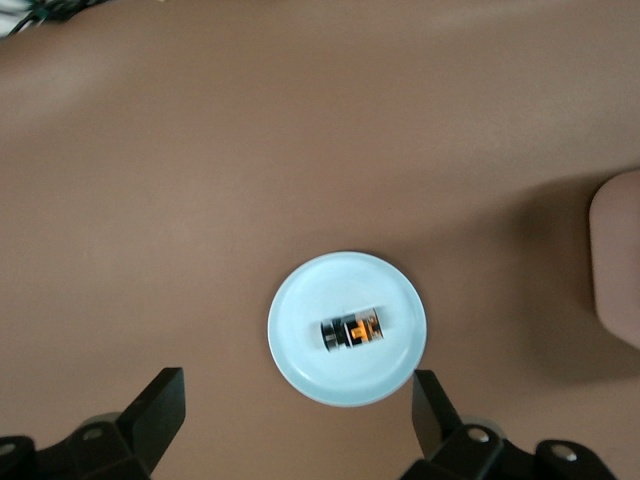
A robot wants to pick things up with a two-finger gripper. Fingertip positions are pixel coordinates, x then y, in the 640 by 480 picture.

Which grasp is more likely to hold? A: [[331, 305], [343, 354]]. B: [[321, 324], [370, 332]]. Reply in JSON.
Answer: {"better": "A", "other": "finger_hits_object"}

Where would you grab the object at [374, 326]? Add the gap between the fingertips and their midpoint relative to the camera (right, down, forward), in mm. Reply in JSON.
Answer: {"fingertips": [[316, 336], [383, 316]], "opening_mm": 83, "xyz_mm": [32, 98, 463]}

